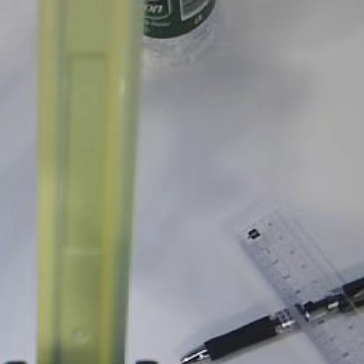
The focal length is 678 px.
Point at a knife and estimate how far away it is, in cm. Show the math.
Pixel: (89, 183)
Edge pixels: (40, 206), (132, 207)
Size in pixels = √((132 - 40)² + (207 - 206)²) = 92 px
Physical size ≈ 1.4 cm
Depth = focal length · physical size / size in pixels = 678 · 1.4 / 92 = 10.3 cm
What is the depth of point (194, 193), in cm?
41.4
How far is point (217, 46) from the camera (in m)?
0.443
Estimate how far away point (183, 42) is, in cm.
42.3
